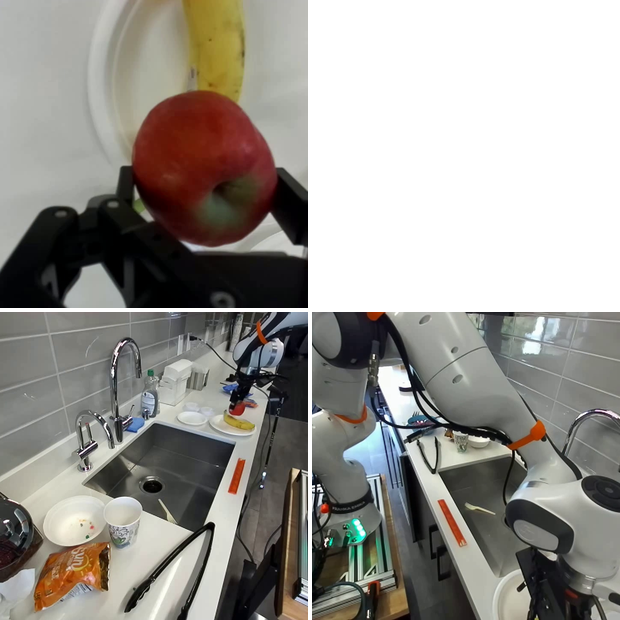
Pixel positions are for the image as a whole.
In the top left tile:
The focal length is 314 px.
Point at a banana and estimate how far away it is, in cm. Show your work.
Pixel: (217, 47)
Edges: (189, 52), (244, 49)
Size in the image = sqrt((244 - 189)**2 + (52 - 49)**2) = 55 px
Actual size ~ 3.3 cm
Distance = focal length * actual size / size in the image = 314 * 3.3 / 55 = 18.8 cm
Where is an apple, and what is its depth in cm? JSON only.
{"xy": [198, 150], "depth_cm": 12.1}
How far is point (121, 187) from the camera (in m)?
0.14
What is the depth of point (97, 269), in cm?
31.0
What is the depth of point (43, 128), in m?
0.24
